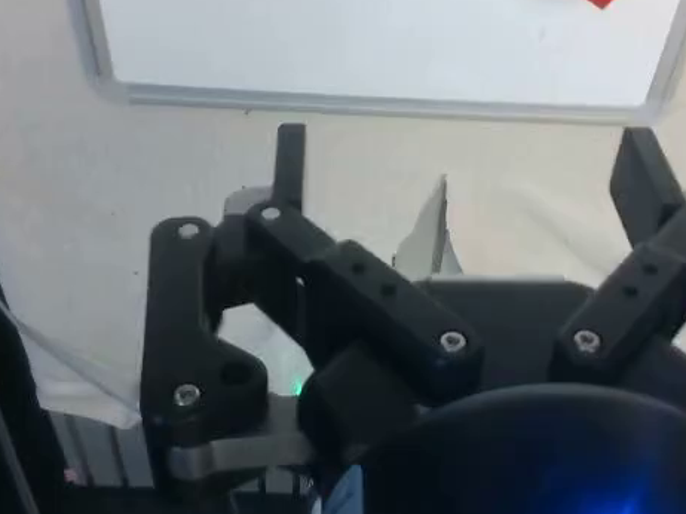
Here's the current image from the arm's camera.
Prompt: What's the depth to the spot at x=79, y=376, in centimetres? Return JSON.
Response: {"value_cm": 89.9}

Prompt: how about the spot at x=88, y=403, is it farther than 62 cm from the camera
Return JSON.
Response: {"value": true}

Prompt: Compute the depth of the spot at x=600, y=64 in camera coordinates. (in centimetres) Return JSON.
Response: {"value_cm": 60.4}

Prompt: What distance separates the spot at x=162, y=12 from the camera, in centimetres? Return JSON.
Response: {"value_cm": 58.7}

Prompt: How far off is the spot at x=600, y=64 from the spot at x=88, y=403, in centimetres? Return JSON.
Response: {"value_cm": 60.8}

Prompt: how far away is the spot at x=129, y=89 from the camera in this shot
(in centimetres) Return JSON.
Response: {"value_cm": 63.6}

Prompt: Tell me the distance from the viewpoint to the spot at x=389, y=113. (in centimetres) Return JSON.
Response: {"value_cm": 64.0}

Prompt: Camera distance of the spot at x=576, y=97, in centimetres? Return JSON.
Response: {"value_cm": 62.4}

